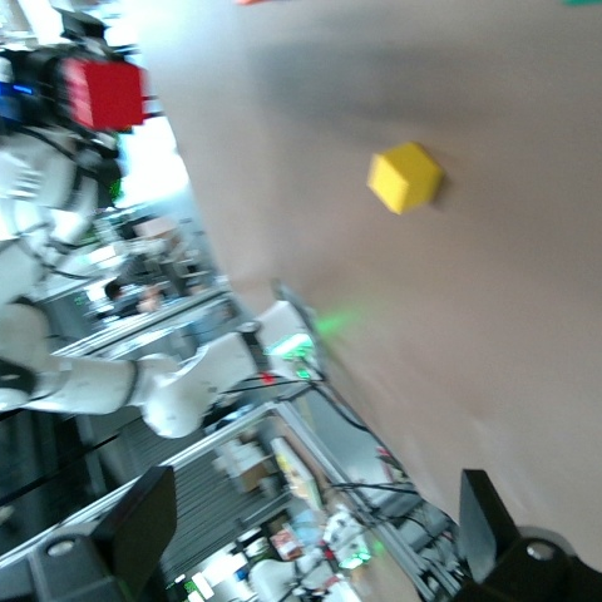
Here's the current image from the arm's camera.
From the camera's view, is the red block near x=105, y=90 to the right of my hand? Yes or no?
no
To reach the yellow cube near x=404, y=174, which way would the red block near x=105, y=90 need to slide across the image, right or left?
right
Hey, if I nudge the gripper 0.55 m forward, are the fingertips going to end up short of the red block near x=105, y=90? Yes or no?
no
